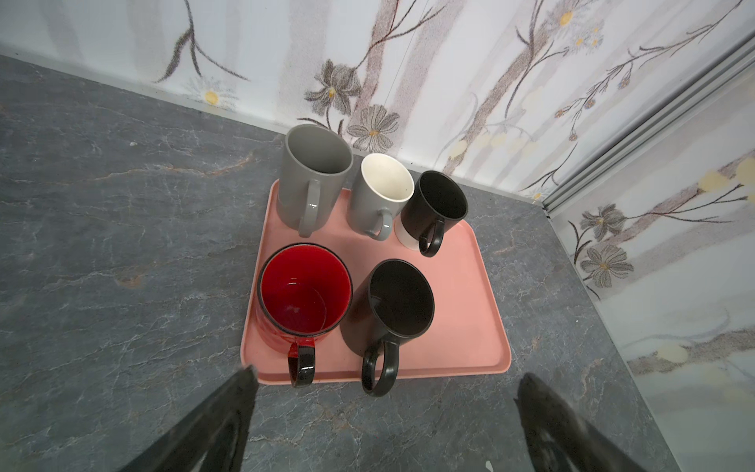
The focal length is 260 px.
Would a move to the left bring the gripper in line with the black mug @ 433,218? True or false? False
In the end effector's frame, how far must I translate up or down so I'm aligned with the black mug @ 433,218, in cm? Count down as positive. 6.2
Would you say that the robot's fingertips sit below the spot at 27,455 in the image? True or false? False
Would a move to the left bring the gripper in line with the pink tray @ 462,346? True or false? False
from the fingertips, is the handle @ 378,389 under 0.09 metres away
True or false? False
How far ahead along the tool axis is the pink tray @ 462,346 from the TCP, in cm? 21.8
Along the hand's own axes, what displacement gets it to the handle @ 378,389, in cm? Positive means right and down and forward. (-0.5, 15.2, 10.3)
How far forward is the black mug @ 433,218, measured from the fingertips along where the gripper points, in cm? 27.9
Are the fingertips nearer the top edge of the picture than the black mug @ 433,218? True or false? False
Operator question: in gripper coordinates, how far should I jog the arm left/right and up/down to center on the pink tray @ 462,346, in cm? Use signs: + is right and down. (11.7, 22.9)
